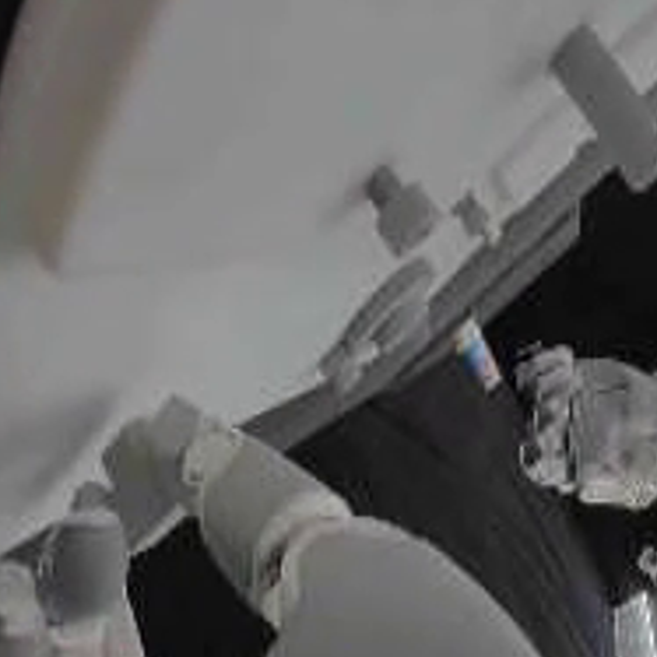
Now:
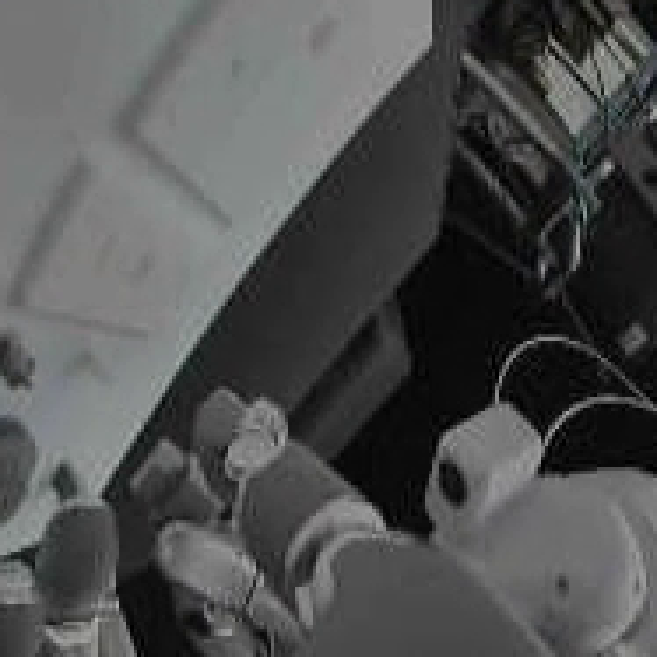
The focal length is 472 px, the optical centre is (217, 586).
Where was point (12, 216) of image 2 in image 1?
[531, 117]
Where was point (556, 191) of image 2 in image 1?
out of view
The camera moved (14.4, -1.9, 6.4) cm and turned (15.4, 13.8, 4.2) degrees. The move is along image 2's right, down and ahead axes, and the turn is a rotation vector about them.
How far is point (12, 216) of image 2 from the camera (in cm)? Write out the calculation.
In image 1: (531, 117)
Lens distortion: too large to triangulate
Depth by eye ≈ 12.7 cm
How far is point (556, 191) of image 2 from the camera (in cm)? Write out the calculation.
In image 1: out of view, so can't triangulate
Depth by eye ≈ 72.0 cm
